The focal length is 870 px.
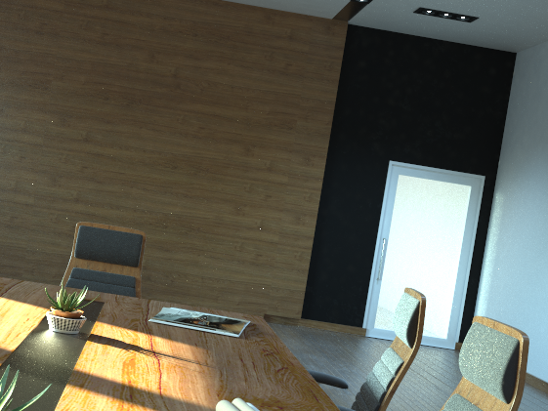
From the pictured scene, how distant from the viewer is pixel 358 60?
10.6 metres

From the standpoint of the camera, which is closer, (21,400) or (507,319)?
(21,400)

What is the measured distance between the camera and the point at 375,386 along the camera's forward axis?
345cm

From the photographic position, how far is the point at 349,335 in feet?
34.5

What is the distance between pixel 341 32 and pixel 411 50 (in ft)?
2.99

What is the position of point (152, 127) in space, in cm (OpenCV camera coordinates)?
(-144, -93, 1018)

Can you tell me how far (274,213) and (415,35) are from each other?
9.09 ft

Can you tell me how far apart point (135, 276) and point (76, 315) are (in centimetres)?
170

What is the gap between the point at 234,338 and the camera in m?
3.60

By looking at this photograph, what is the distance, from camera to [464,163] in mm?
10798

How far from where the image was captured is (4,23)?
992 centimetres

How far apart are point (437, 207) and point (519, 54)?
210cm

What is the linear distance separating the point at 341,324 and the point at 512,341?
26.8 feet

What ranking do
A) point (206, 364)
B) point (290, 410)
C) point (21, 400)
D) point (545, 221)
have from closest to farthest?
point (21, 400) → point (290, 410) → point (206, 364) → point (545, 221)

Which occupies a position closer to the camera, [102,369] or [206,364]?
[102,369]

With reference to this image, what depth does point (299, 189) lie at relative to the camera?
1042 cm

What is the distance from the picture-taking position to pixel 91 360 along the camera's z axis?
8.72ft

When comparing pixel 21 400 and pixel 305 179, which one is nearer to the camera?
pixel 21 400

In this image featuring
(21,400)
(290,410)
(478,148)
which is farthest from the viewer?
(478,148)

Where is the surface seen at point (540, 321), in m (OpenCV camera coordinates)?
(2.72, 1.19, 9.09)

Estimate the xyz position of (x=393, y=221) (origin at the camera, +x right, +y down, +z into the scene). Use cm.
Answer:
(145, 19, 1071)

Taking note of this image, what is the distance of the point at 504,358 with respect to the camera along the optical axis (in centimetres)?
251

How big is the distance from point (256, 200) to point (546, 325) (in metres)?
3.50
